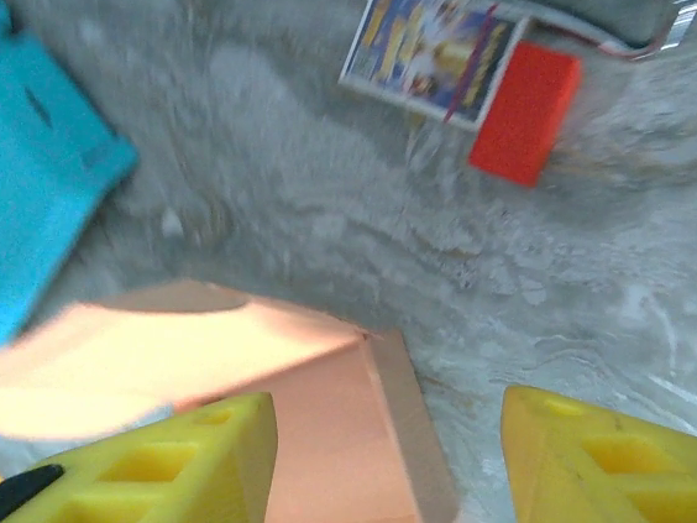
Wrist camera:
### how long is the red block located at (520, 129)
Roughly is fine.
2 inches.

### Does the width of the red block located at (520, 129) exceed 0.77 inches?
Yes.

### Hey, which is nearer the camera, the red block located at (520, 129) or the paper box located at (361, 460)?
The red block.

